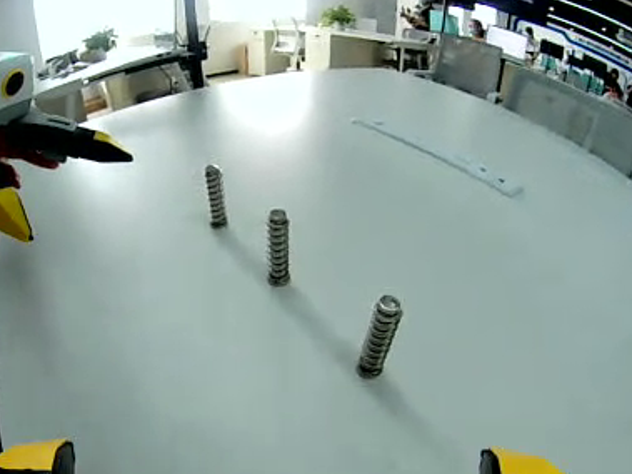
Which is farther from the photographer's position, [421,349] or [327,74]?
[327,74]

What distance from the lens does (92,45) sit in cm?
257.7

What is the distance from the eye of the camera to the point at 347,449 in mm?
165

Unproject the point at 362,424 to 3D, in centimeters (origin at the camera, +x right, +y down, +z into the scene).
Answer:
(2.9, 10.4, 17.8)

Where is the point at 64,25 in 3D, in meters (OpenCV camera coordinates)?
(-2.698, -2.584, 2.744)

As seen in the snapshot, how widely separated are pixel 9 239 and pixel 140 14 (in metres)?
4.130

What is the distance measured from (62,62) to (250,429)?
12.823 ft

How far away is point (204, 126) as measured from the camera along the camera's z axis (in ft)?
1.834

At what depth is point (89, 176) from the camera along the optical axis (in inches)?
16.25

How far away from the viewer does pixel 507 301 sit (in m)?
0.266

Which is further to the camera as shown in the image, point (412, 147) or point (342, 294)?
point (412, 147)

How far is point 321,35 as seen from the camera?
11.209 ft

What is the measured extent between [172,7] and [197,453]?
1.013 meters

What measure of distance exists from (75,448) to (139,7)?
440.4cm

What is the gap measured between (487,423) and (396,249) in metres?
0.169

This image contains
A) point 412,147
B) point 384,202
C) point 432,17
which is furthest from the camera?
point 432,17

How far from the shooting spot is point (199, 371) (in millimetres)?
197

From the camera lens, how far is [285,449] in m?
0.162

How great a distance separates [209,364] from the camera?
20.2cm

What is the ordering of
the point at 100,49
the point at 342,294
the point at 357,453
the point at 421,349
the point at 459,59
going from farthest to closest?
the point at 100,49, the point at 459,59, the point at 342,294, the point at 421,349, the point at 357,453

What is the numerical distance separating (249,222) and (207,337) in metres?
0.136

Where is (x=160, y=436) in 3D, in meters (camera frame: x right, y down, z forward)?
(-0.084, 0.109, 0.159)
